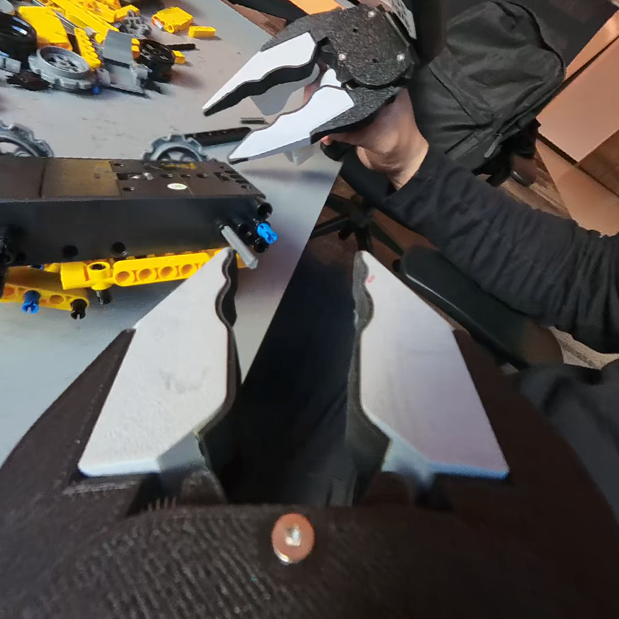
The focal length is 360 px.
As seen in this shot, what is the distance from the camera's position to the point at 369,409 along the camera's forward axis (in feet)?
0.24

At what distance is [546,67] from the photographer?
0.82 m

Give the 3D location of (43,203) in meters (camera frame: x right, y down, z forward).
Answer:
(-0.088, -0.036, 0.113)

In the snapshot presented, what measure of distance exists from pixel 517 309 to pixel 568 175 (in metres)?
5.31

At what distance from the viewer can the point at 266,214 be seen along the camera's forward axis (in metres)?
0.17

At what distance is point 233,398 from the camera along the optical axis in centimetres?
7.5

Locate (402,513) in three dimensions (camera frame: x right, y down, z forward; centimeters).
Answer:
(1.3, 2.9, 5.5)

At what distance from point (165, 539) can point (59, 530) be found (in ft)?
0.06

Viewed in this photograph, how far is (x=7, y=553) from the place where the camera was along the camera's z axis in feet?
0.17

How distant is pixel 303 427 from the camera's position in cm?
30.4

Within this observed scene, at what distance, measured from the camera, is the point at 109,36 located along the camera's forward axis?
0.27m

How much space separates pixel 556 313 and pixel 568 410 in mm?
211

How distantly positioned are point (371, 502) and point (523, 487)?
26 mm

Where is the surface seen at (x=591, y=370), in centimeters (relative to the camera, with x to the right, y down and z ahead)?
(21.5, 4.5, 28.9)

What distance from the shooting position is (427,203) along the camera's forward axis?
37.3cm

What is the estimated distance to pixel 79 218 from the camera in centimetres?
12.2
